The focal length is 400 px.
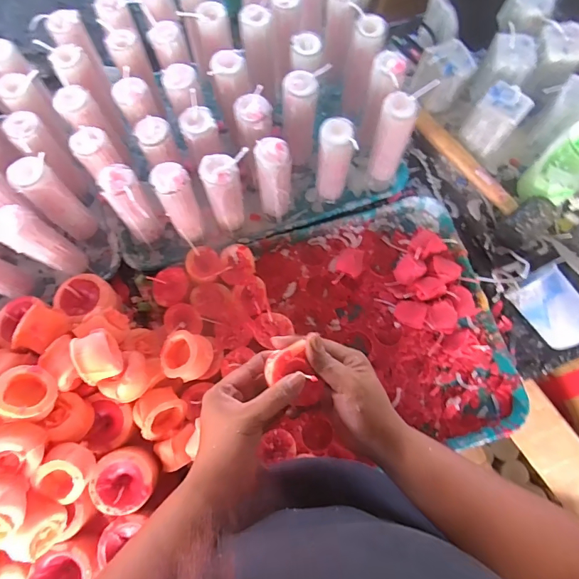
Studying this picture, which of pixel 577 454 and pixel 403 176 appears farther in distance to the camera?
pixel 577 454

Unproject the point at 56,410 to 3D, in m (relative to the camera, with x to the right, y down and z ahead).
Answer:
(-0.258, 0.134, 0.447)

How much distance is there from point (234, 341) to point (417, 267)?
0.266 meters

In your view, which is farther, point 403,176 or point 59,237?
point 403,176

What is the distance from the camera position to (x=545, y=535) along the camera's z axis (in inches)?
11.27

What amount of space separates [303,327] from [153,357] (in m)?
0.204

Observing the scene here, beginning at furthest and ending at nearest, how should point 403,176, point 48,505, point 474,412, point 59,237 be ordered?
point 403,176
point 474,412
point 59,237
point 48,505

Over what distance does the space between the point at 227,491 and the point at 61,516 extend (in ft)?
0.757

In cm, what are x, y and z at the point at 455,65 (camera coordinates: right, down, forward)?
(23.7, -32.1, 57.6)

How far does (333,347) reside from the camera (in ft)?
1.249

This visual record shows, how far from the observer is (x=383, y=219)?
0.608 m

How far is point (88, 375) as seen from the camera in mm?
421

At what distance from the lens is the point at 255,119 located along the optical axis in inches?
18.55

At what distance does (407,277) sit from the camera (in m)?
0.560

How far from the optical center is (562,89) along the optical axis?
1.870 feet

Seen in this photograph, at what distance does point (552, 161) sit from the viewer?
1.784ft

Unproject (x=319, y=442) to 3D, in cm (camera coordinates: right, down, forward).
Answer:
(3.8, 19.8, 52.1)

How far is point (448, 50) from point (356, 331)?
16.83 inches

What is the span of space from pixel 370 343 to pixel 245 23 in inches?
17.84

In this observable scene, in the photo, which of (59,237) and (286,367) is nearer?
(286,367)

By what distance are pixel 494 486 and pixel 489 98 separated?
0.505 m

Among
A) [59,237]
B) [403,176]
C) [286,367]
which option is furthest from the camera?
[403,176]

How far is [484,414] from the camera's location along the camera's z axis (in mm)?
547
